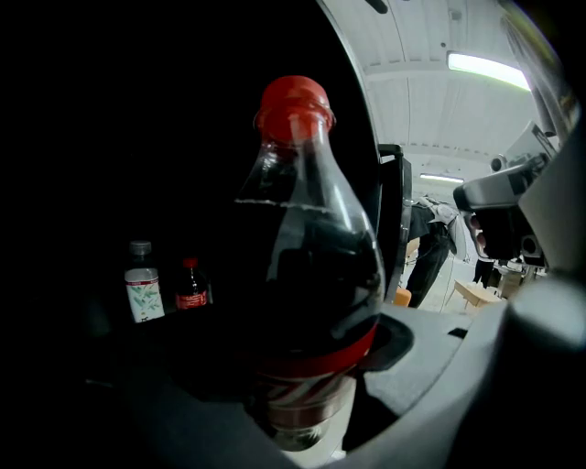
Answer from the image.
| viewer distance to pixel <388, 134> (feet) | 6.7 |
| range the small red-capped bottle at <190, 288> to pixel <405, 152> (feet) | 12.9 |
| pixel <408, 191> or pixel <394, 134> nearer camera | pixel <408, 191> |
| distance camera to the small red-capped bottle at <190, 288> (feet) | 0.7 |
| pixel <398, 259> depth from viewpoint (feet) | 0.6 |
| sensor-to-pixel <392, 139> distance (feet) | 7.1 |
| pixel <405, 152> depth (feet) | 7.7 |
